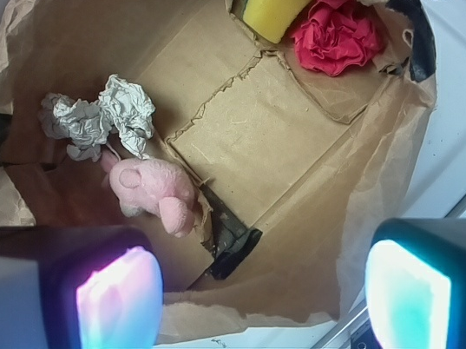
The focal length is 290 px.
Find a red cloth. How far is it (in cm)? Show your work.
Position in the image: (335, 40)
Endpoints: (296, 54), (357, 9)
Size in the image = √((357 - 296)² + (54 - 9)²) = 76 px
Actual size ≈ 5.0 cm
Depth = focal length × actual size / size in the image = 290 × 5.0 / 76 = 19.1 cm
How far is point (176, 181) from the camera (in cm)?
18.5
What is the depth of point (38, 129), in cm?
20.0
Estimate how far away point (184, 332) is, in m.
0.103
